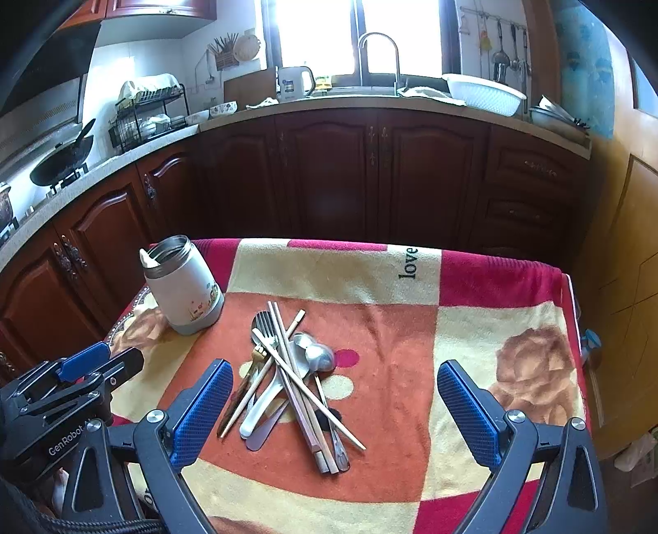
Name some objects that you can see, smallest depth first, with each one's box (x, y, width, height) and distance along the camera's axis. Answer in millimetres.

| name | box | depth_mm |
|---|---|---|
| wooden chopstick | [271, 302, 68, 172] | 209 |
| wooden chopstick | [267, 301, 54, 152] | 256 |
| patterned tablecloth | [108, 239, 478, 295] | 343 |
| metal fork | [245, 311, 33, 103] | 345 |
| white electric kettle | [278, 66, 38, 36] | 964 |
| wooden cutting board | [224, 67, 52, 43] | 1125 |

